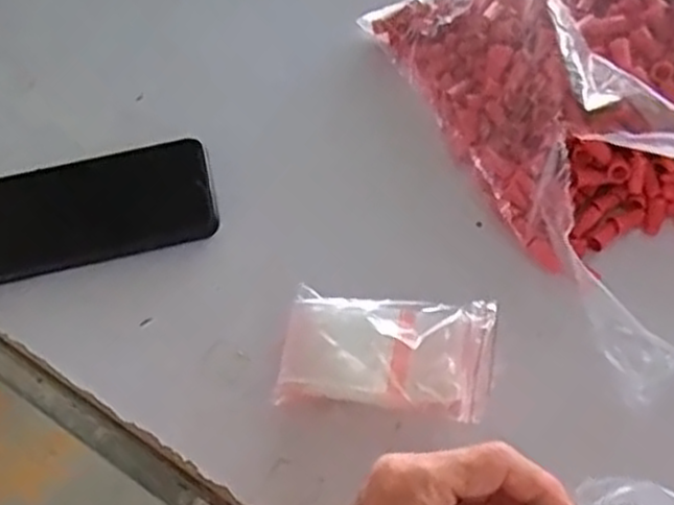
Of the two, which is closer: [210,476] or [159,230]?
[210,476]

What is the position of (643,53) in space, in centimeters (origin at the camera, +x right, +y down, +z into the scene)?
(19.5, -12.7, 50.7)

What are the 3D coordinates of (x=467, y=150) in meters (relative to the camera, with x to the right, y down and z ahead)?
(0.083, -0.065, 0.511)

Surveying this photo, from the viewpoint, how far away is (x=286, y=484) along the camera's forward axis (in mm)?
417

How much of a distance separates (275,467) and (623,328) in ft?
0.64

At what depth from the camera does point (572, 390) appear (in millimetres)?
453

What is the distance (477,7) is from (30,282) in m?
0.34

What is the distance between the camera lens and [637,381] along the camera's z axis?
1.367ft

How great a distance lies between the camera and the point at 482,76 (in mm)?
534

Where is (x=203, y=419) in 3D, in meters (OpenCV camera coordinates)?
(-0.072, 0.090, 0.438)

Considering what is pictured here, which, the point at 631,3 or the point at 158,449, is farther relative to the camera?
the point at 631,3

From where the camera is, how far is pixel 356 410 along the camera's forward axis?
430 millimetres

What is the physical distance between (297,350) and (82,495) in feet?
2.98

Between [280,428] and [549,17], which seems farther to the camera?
[549,17]

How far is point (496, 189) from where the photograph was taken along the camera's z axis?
1.612 ft

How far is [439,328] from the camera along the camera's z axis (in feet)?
1.41

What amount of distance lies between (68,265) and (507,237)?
10.55 inches

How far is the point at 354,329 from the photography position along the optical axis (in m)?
0.44

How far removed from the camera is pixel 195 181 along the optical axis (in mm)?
516

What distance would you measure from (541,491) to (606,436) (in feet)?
0.39

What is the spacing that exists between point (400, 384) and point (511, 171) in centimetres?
15.3
